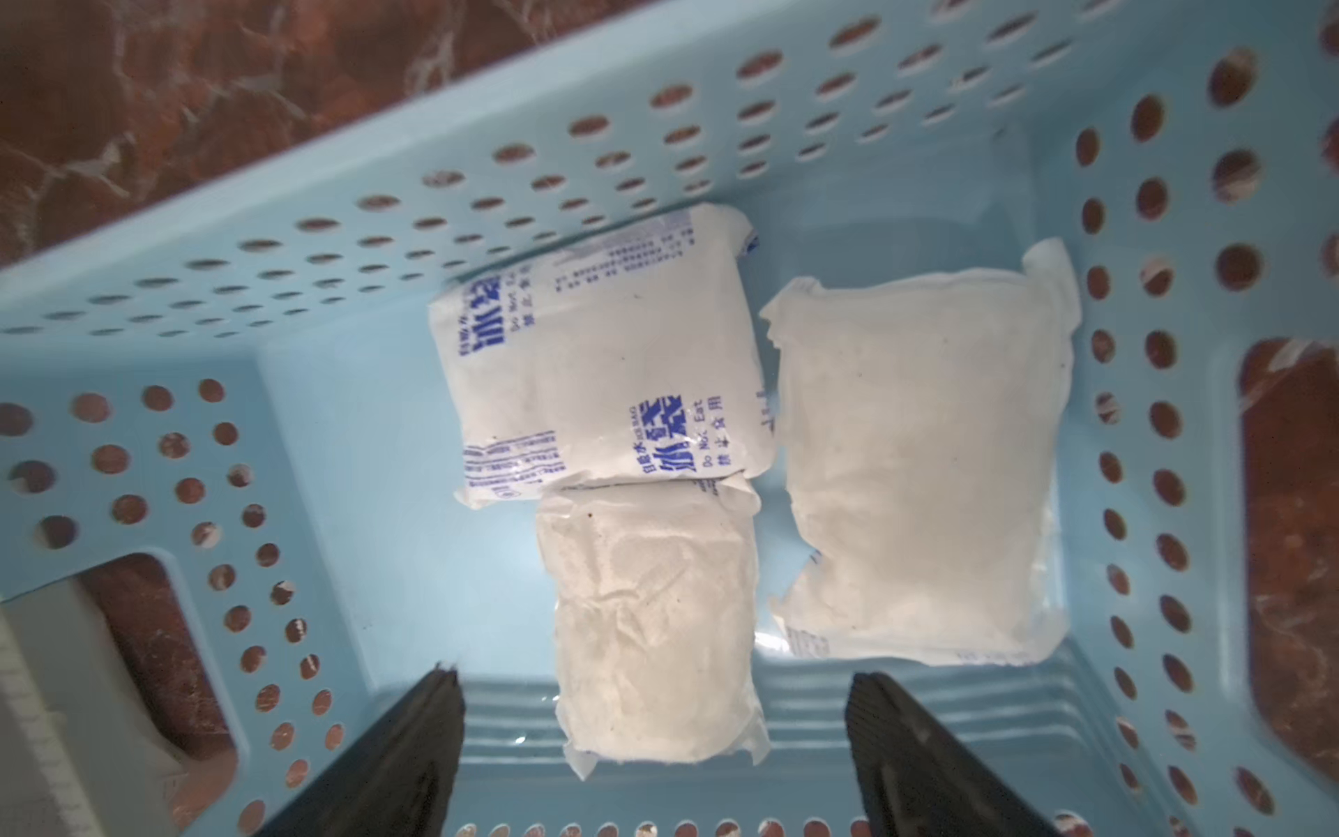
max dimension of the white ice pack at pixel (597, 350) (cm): 8.9
